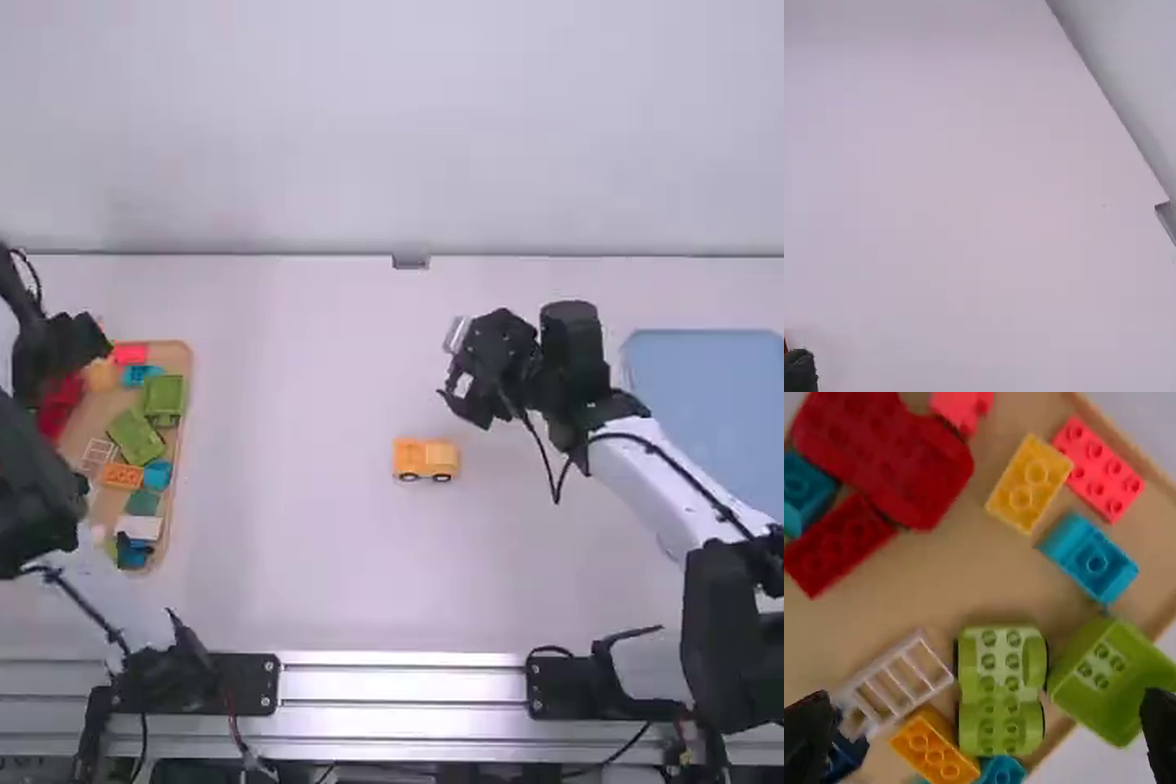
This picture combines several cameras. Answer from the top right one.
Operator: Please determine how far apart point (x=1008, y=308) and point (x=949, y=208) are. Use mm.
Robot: Somewhere around 90mm.
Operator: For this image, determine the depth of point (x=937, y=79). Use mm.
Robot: That's 407mm.
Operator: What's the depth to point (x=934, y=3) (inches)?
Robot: I'd estimate 18.3in.
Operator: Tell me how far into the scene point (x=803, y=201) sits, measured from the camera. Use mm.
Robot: Maybe 301mm.
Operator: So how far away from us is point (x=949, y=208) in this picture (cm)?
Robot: I'd say 33.5cm.
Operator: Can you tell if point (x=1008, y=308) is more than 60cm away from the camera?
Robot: No.
